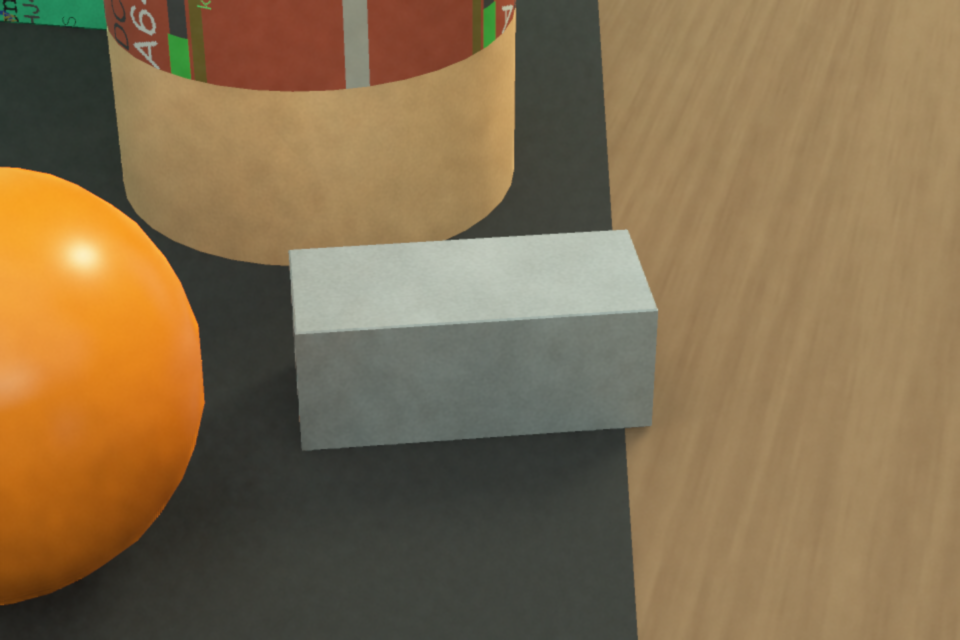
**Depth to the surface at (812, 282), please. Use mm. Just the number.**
401

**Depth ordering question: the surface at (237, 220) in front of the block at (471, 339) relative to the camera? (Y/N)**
N

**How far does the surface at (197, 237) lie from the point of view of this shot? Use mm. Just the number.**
410

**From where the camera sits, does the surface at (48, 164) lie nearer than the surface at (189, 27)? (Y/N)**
N

